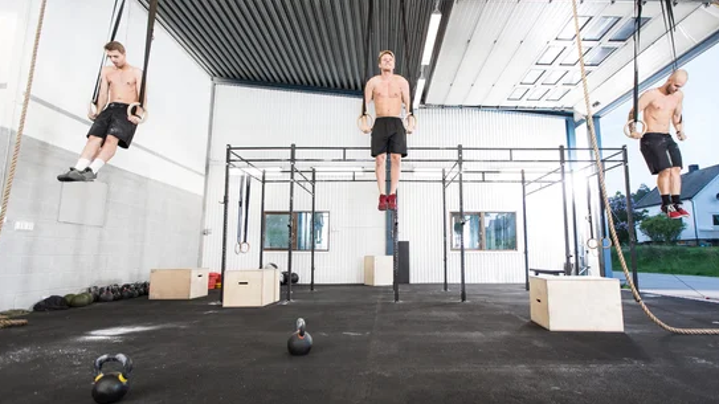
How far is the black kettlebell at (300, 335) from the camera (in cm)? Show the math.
Opposite edges: (304, 319), (289, 354)
Physical span ≈ 26.3 cm
Span in the image = √((304 - 289)² + (354 - 319)²) = 38 px
Focal length ≈ 330 px
Depth = focal length · physical span / span in the image = 330 · 26.3 / 38 = 228.4 cm
